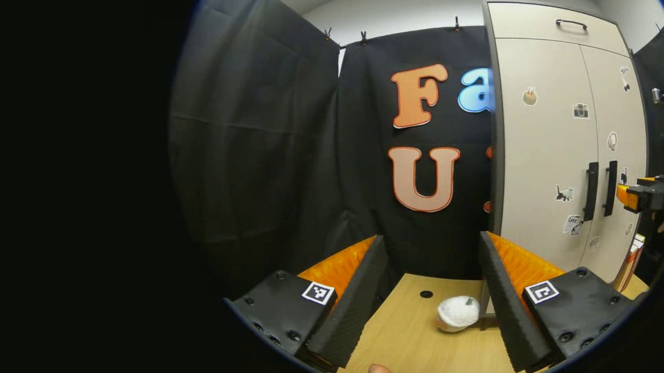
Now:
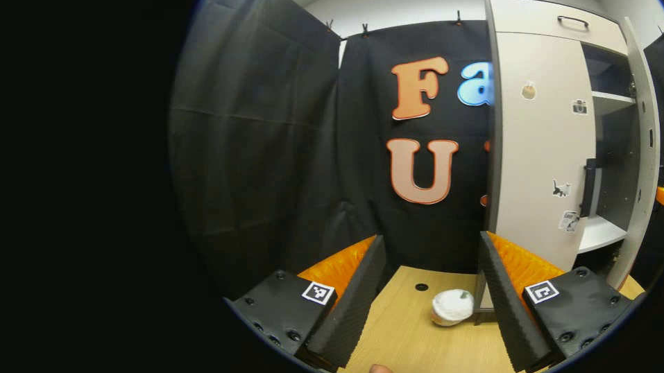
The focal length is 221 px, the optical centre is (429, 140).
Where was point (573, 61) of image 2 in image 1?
[573, 65]
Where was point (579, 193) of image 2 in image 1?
[582, 197]
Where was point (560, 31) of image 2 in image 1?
[559, 35]
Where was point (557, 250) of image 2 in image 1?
[562, 255]
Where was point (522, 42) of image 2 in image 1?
[522, 47]
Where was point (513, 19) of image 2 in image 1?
[511, 24]
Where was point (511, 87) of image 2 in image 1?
[511, 93]
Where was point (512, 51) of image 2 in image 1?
[512, 57]
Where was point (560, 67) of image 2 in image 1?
[560, 72]
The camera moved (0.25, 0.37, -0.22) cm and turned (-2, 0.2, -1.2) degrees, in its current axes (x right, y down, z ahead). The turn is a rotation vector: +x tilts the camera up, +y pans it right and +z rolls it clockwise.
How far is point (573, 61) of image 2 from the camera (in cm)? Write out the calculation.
Match in image 1: (573, 65)
Lens distortion: too large to triangulate
Depth by eye ~ 43.2 cm
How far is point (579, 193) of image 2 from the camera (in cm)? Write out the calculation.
Match in image 1: (582, 197)
Lens distortion: too large to triangulate
Depth by eye ~ 42.1 cm
